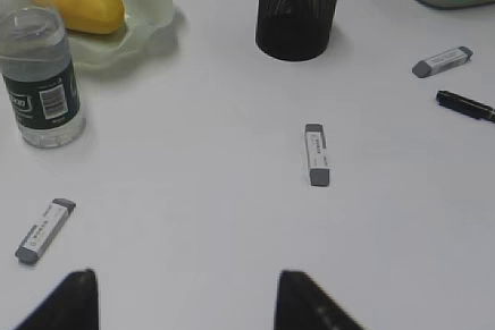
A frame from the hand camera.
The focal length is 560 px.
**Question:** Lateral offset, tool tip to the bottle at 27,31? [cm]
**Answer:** left 11.5 cm

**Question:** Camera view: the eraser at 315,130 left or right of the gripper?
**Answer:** right

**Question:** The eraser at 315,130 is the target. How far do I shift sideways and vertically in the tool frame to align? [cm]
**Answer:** right 12.2 cm / down 8.1 cm

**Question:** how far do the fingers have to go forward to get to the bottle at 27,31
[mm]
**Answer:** approx. 331 mm

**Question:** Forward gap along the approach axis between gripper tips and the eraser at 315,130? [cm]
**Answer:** approx. 37.8 cm

